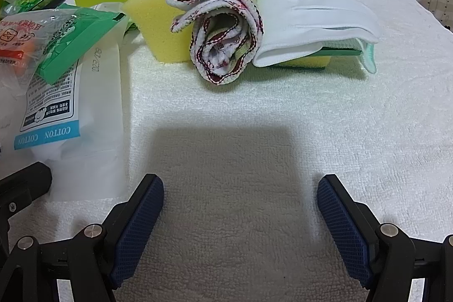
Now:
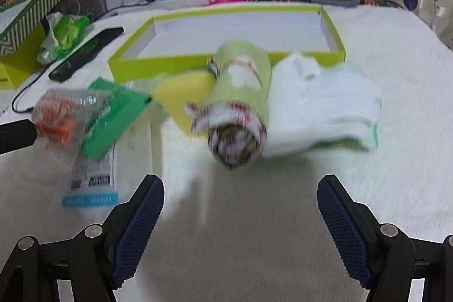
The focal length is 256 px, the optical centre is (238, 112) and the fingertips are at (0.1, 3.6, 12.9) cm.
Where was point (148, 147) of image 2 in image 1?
[116, 70]
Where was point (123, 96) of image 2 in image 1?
[90, 16]
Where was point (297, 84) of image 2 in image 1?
[289, 0]
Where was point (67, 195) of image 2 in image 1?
[19, 133]
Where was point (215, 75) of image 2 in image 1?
out of view
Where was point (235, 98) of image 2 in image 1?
out of view
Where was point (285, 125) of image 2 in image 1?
[280, 32]
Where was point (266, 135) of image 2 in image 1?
[262, 35]
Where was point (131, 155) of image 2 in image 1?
[96, 77]
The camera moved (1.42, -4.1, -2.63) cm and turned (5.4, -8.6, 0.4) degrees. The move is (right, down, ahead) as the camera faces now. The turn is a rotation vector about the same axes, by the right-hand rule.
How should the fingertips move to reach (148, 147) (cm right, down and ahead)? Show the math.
In image 1: (116, 70)
Lens distortion: too large to triangulate
Depth ≈ 19.0 cm
Right of the camera ≈ -7.1 cm
Down from the camera ≈ 2.7 cm
Offset = (right, down, depth) − fingertips = (-7.1, 2.7, 19.0) − (0.1, 3.6, 12.9) = (-7.2, -0.9, 6.1) cm
Is that point where the fingertips would close? no
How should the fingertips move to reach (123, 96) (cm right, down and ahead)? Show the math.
In image 1: (90, 16)
Lens distortion: too large to triangulate
Depth ≈ 20.0 cm
Right of the camera ≈ -9.7 cm
Down from the camera ≈ -1.3 cm
Offset = (right, down, depth) − fingertips = (-9.7, -1.3, 20.0) − (0.1, 3.6, 12.9) = (-9.8, -4.9, 7.1) cm
Is that point where the fingertips would close? no
